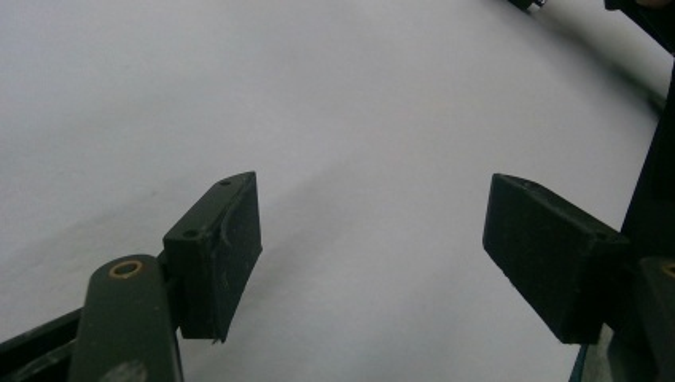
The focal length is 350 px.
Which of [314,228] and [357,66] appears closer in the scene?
[314,228]

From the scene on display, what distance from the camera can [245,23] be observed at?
19.8cm

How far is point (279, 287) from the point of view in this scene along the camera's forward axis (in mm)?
138

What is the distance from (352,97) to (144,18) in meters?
0.116

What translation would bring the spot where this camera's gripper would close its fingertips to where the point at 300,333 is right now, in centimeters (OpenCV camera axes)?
(-2.4, 5.3, 2.1)

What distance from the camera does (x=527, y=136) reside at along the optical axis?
0.248 m

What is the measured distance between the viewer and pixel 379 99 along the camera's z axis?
0.686ft

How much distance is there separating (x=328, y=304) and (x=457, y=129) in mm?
143

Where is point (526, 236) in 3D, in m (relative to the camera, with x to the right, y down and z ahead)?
(0.048, 0.011, 0.087)

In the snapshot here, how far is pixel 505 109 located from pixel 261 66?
7.01 inches

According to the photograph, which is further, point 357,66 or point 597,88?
point 597,88

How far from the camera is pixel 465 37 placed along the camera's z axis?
0.924 feet

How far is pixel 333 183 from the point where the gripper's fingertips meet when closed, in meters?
0.059

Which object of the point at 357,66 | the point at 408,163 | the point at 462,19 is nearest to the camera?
the point at 408,163

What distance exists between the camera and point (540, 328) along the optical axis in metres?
0.175

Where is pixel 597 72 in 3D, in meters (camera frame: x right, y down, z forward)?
(0.258, -0.118, 0.340)

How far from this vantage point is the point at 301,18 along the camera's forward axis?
0.218 metres

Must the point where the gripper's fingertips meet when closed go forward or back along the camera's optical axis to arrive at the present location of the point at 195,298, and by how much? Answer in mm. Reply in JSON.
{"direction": "back", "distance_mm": 42}

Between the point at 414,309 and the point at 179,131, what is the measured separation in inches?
5.18

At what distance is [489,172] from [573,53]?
0.227 m

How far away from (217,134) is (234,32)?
0.232 feet

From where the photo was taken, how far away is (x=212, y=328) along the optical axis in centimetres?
7.1

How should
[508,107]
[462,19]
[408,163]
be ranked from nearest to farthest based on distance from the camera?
[408,163] < [508,107] < [462,19]

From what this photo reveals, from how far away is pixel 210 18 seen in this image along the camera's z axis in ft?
0.625

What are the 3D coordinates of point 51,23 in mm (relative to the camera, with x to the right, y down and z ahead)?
(-129, -76, 155)

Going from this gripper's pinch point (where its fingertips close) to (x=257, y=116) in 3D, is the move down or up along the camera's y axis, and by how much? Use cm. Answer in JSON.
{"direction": "up", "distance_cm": 3.9}

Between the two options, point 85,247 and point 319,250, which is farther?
point 319,250
